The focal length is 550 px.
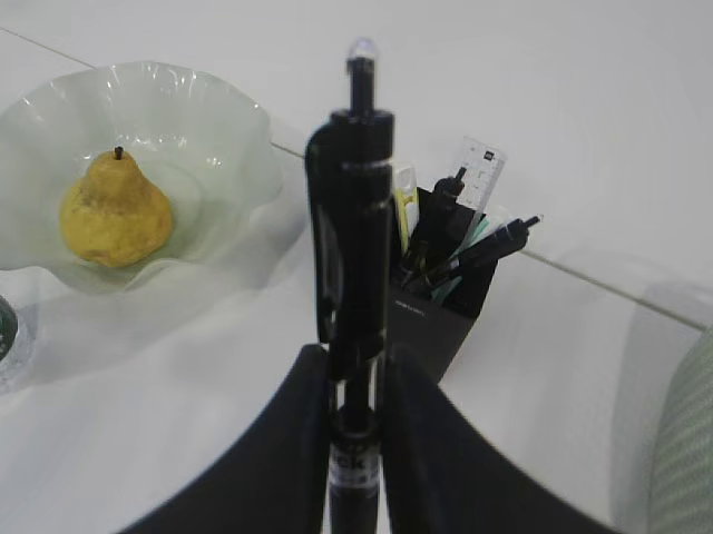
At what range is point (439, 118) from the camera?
532 mm

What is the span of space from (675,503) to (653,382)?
103mm

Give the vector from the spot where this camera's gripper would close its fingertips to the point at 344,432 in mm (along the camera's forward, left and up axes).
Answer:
(-11, 2, -12)

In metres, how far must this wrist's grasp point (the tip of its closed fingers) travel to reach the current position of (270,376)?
0.271

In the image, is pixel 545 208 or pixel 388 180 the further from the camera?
pixel 545 208

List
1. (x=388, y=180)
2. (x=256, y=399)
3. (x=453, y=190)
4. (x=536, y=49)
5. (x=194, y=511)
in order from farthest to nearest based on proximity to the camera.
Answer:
1. (x=536, y=49)
2. (x=256, y=399)
3. (x=453, y=190)
4. (x=388, y=180)
5. (x=194, y=511)

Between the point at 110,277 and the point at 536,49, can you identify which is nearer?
the point at 110,277

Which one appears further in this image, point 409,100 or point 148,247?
point 409,100

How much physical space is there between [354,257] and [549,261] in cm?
38.7

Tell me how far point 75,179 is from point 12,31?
0.238 meters

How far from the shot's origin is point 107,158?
36.3cm

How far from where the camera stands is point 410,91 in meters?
0.550

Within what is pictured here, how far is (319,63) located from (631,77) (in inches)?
12.93

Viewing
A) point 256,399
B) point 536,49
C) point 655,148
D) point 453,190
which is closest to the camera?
point 453,190

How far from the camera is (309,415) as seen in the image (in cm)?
8.7

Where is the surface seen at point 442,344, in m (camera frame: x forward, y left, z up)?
(0.332, -0.051, -0.060)

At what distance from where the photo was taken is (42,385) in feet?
1.190

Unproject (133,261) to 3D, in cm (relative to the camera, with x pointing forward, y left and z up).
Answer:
(39.6, 16.2, -1.2)

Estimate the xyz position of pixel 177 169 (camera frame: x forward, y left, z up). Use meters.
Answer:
(0.471, 0.155, 0.065)

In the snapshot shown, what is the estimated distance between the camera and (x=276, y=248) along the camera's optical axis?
43.6cm

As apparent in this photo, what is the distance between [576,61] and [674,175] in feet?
0.543

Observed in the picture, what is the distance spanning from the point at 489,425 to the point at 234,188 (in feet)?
0.875

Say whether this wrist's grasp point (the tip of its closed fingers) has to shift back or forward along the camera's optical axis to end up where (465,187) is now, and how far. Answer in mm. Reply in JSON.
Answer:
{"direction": "forward", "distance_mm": 215}

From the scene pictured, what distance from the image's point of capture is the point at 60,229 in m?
0.376

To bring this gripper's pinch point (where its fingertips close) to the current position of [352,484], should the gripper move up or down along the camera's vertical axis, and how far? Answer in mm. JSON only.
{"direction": "down", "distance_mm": 25}

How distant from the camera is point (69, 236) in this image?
1.222 ft

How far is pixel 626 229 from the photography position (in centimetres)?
47.1
